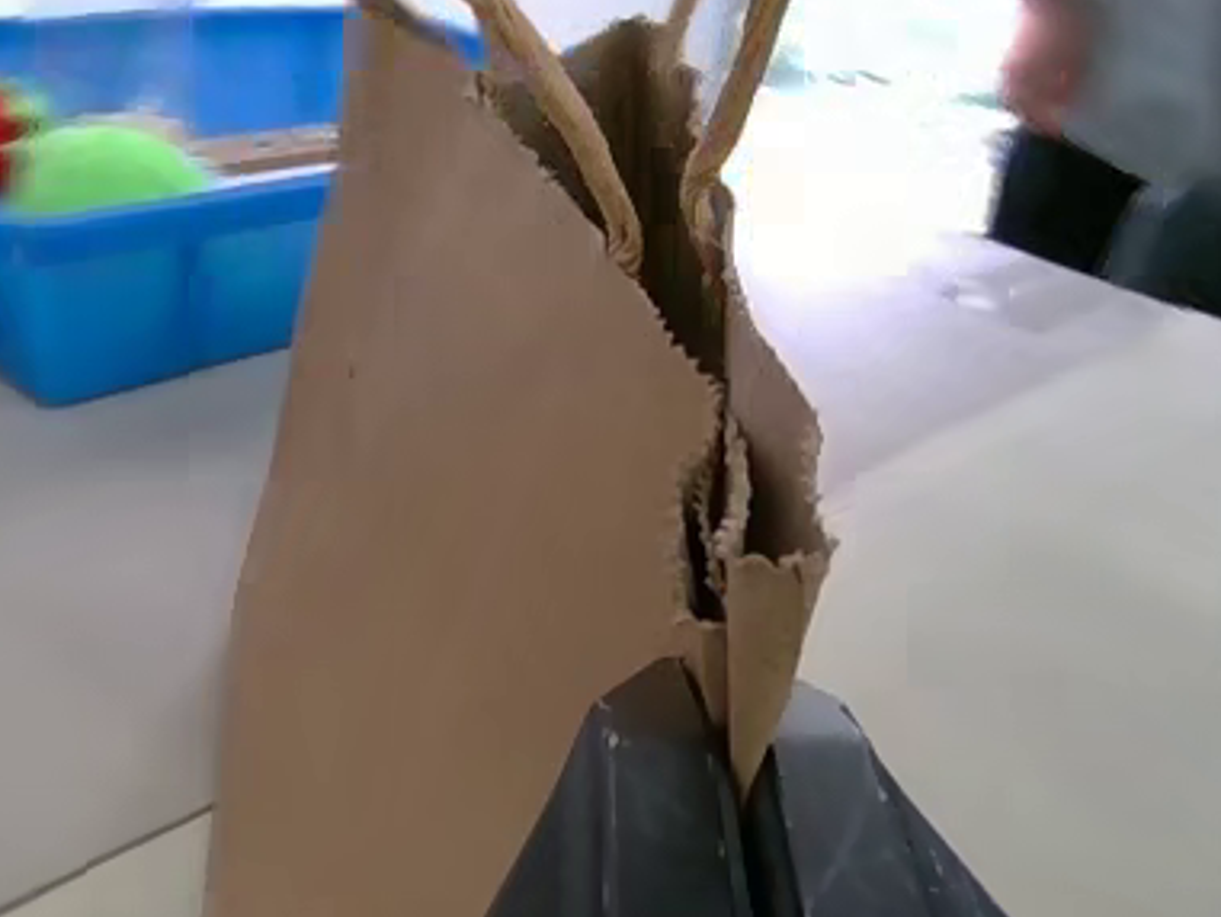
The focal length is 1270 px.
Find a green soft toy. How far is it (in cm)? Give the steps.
Location: (75, 168)
Edges: (11, 168), (203, 168)
Apparent size = 203 - 11 = 192 px
Actual size ≈ 6.0 cm
Depth = focal length × actual size / apparent size = 1270 × 6.0 / 192 = 39.7 cm
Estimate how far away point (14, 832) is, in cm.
23.6
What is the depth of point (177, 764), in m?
0.26
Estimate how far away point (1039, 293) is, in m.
0.66
